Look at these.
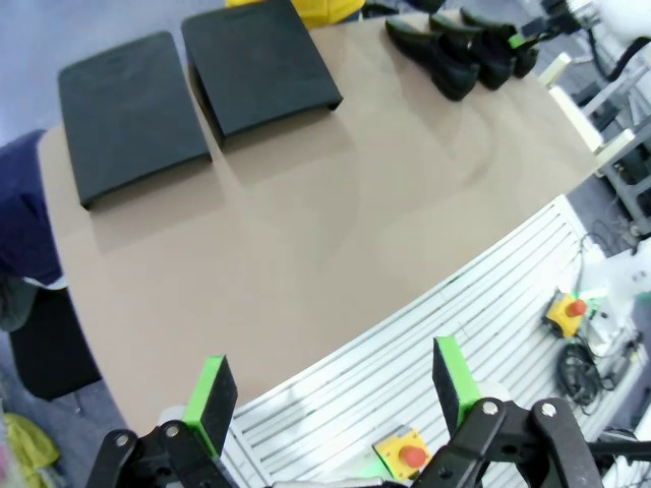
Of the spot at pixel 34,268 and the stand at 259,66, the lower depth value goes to the stand at 259,66.
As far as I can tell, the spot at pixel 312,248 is 22.2 in from the camera.
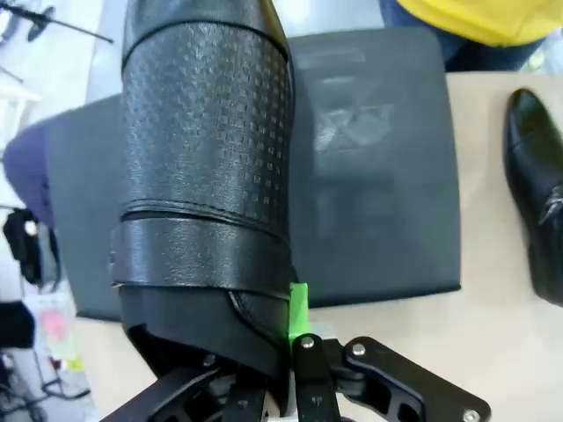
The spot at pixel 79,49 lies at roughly 63.9 in from the camera.
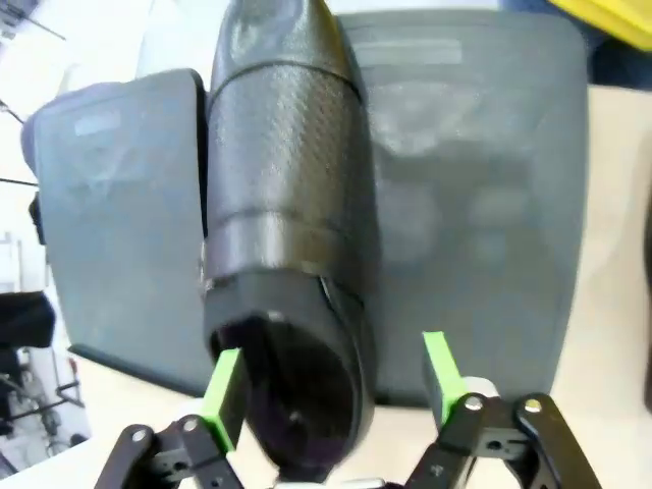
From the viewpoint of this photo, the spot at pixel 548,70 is 6.3 in away.
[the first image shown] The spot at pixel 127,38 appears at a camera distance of 65.5 in.
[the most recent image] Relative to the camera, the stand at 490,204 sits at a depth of 7.5 in.
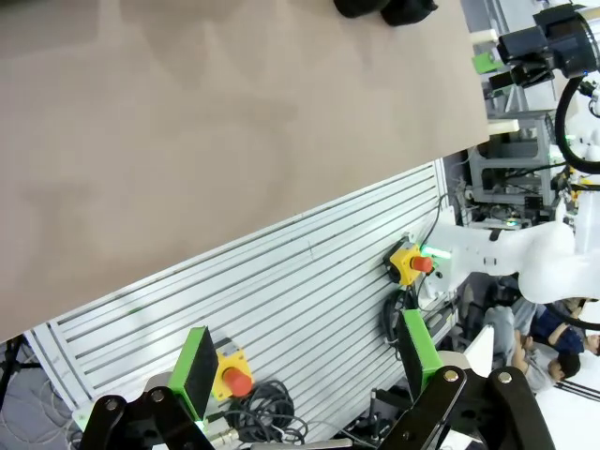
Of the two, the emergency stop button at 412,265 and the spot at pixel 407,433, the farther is the emergency stop button at 412,265.
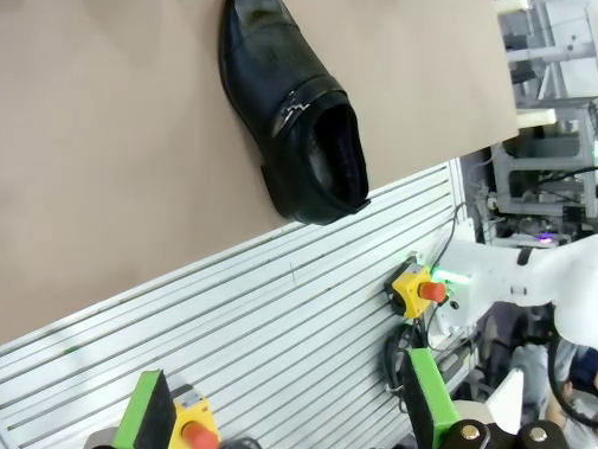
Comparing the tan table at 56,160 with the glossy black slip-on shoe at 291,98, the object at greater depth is the glossy black slip-on shoe.
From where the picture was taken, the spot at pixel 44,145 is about 12.4 in away.
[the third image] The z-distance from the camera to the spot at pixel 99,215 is 10.2 in.
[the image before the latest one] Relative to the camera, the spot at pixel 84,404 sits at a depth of 16.4 in.
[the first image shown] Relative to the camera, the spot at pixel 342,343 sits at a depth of 20.7 in.
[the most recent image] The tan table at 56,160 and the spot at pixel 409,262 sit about 27.1 in from each other.
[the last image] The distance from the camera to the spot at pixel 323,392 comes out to 28.6 in.
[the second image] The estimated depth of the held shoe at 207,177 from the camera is 3.8 in.
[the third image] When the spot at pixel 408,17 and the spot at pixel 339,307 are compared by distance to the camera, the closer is the spot at pixel 339,307.
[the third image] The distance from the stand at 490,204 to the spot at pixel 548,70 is 3.3 in.
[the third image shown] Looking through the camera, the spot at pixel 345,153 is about 6.1 in away.
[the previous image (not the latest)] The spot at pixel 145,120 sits 13.1 in from the camera.
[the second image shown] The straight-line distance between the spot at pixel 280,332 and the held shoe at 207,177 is 2.4 in.
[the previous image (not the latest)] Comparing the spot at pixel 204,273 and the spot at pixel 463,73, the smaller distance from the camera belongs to the spot at pixel 204,273.
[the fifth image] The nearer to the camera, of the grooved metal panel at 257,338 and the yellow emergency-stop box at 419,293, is the grooved metal panel.
